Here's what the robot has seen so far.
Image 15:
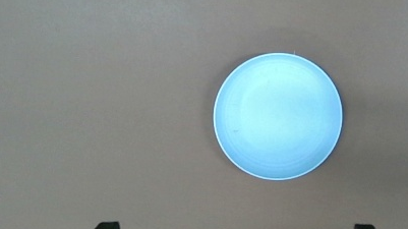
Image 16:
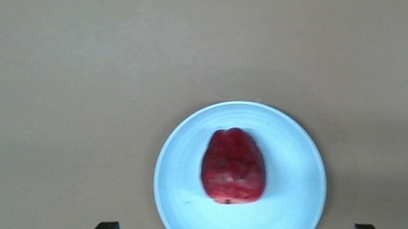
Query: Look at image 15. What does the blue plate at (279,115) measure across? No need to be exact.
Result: About 20 cm across.
